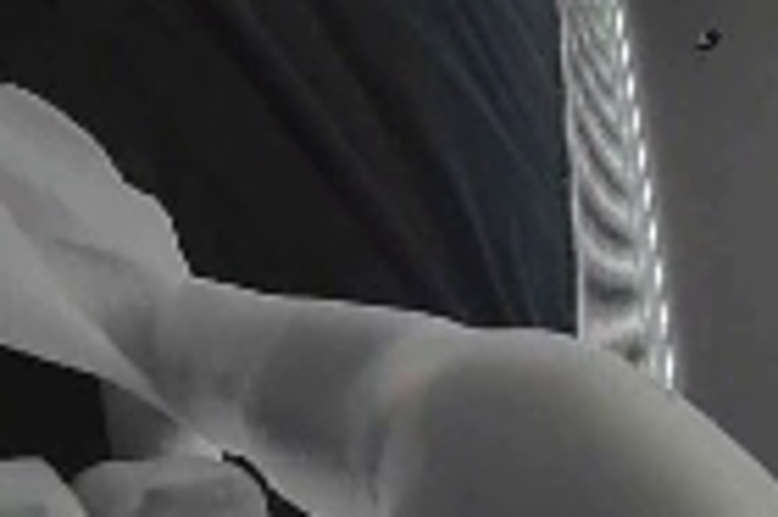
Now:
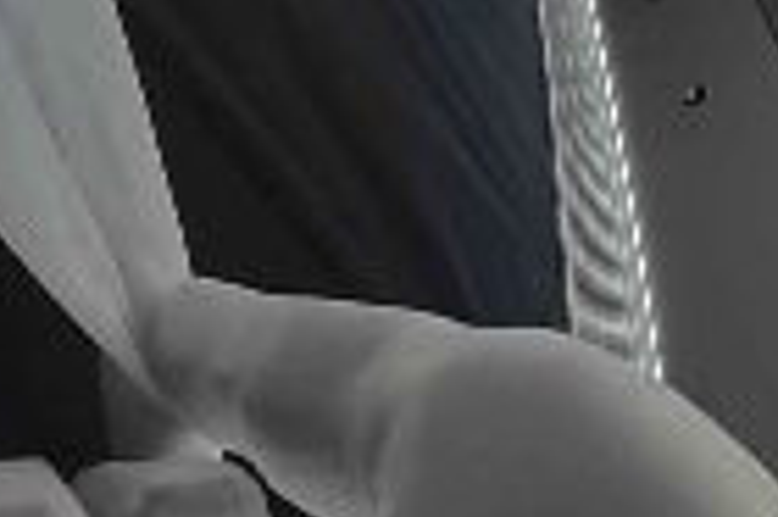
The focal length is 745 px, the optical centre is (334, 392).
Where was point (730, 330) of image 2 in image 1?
[736, 271]
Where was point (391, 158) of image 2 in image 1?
[400, 79]
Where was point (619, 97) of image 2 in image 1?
[630, 37]
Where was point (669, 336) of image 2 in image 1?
[674, 272]
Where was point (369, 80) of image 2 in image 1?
[379, 1]
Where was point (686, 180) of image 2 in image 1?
[695, 121]
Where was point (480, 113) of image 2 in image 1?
[490, 43]
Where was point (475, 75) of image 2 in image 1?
[485, 5]
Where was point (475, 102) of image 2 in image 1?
[484, 32]
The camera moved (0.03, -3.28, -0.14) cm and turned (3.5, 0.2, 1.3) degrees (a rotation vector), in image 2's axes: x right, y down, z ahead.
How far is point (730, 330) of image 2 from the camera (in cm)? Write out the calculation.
Match in image 1: (736, 271)
Lens distortion: too large to triangulate
Depth by eye ≈ 154.7 cm
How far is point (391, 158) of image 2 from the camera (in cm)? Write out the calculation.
Match in image 1: (400, 79)
Lens distortion: too large to triangulate
Depth by eye ≈ 127.8 cm
